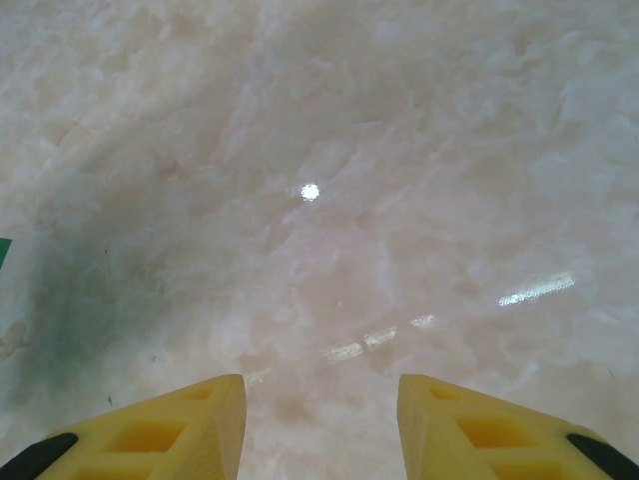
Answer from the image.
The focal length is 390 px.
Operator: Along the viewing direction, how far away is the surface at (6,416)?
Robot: 13 inches
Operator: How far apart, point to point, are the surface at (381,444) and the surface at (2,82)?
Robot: 19 inches
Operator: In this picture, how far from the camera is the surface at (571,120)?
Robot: 9 inches
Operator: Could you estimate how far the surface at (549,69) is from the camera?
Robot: 9 inches
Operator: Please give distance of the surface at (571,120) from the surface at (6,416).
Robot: 19 inches
